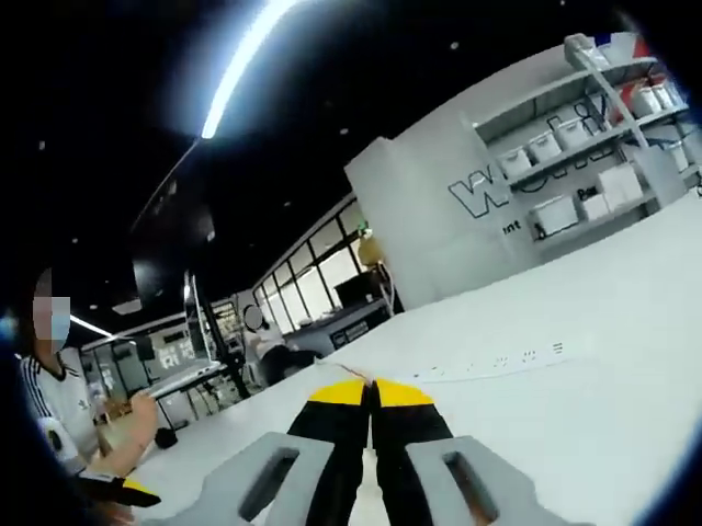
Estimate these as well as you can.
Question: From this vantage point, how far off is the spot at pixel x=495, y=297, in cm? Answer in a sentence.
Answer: The depth of the spot at pixel x=495, y=297 is 62.5 centimetres.

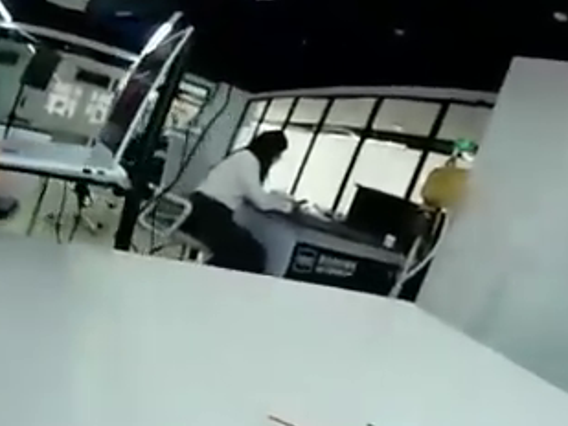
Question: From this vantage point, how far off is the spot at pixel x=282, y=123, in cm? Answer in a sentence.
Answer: The depth of the spot at pixel x=282, y=123 is 594.1 centimetres.

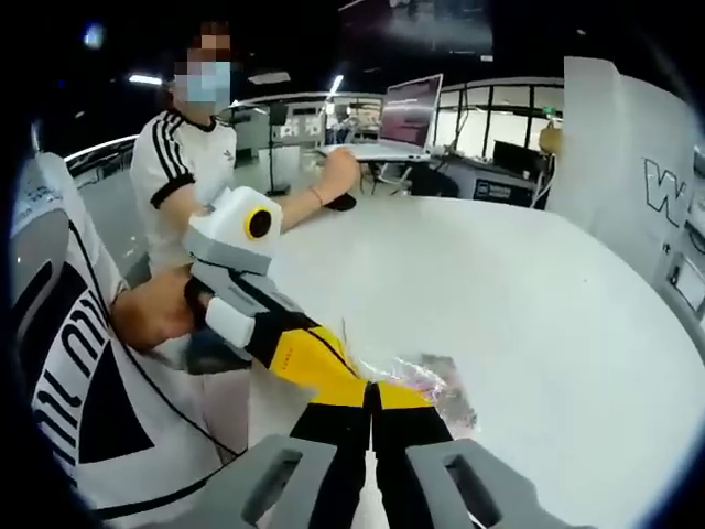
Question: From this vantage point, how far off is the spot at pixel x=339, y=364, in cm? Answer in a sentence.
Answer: The depth of the spot at pixel x=339, y=364 is 13.5 centimetres.

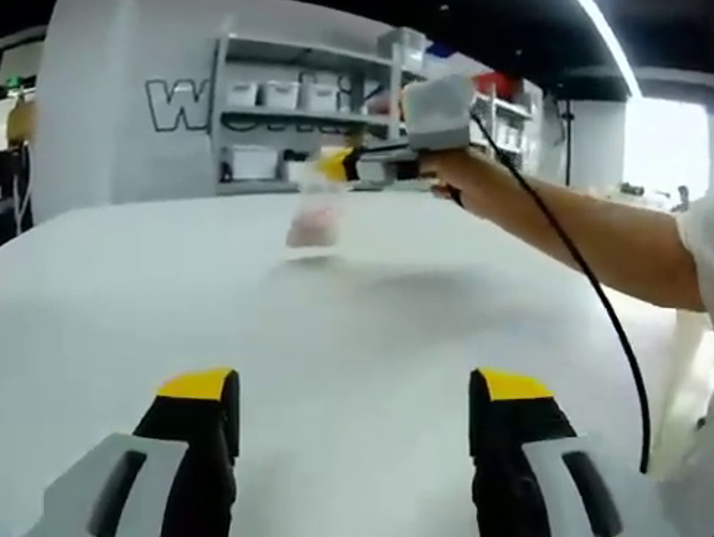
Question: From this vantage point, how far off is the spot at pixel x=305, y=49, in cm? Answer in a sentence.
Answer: The depth of the spot at pixel x=305, y=49 is 202.7 centimetres.

